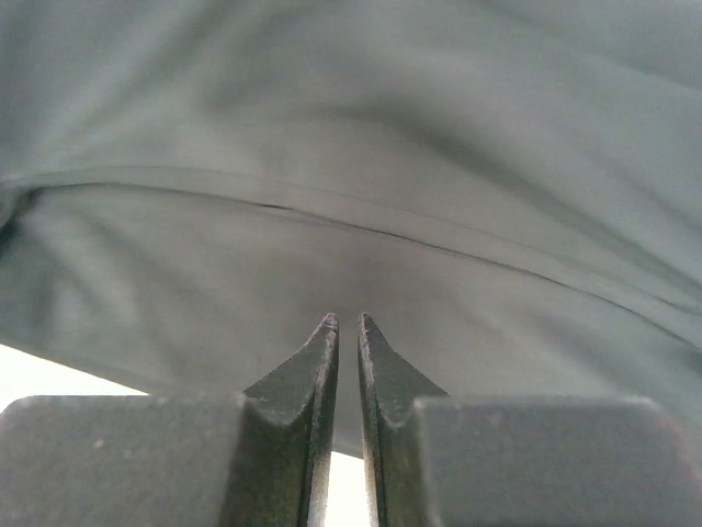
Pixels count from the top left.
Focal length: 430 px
Query: depth of the surface at (652,200)
I need it in centimetres. Round it. Don't use digits.
Result: fifteen centimetres
Query: Please report the distance between the lens and the surface at (64,34). I need it in centimetres. Round it. Don't use digits.
Result: sixteen centimetres
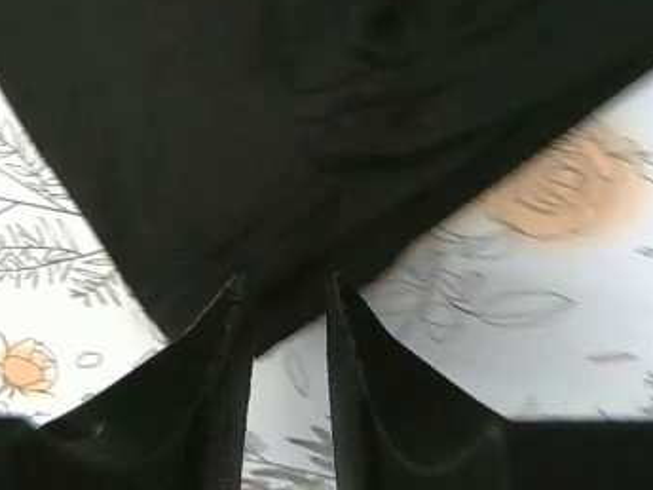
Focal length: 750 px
Query: depth of the surface at (317,6)
I need it in centimetres. Round it. Don't use digits.
Result: sixteen centimetres
Query: Please report the distance between the lens and the surface at (488,382). I need it in centimetres. Round it. Don't use digits.
Result: eighteen centimetres
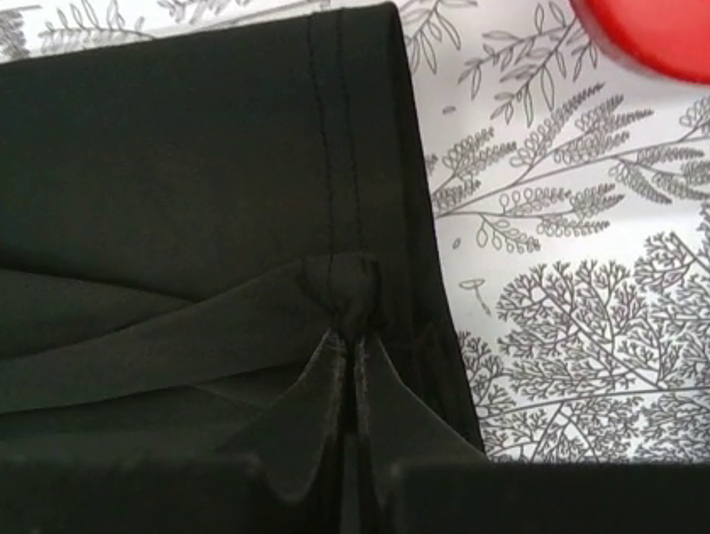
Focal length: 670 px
Query: depth of the surface at (407,361)
I need it in centimetres. Round it. Don't use digits.
Result: eighteen centimetres
Query: Please report the distance between the lens and the surface at (570,68). I need it in centimetres. Round it. Don't use digits.
Result: sixteen centimetres
